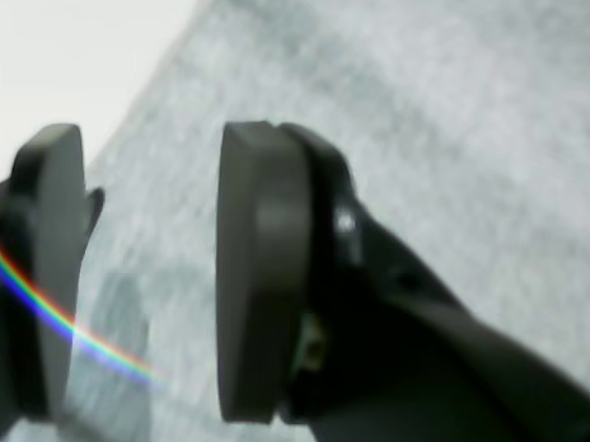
Prompt: distance from the T-shirt at x=468, y=164 to the surface at x=431, y=428 in millimeters?
Response: 212

Prompt: The surface at x=509, y=216 from the surface at x=140, y=174, distance in millimeters?
Response: 157

Prompt: Is the gap between the camera and the surface at x=431, y=428 smaller than 30 mm?
Response: no

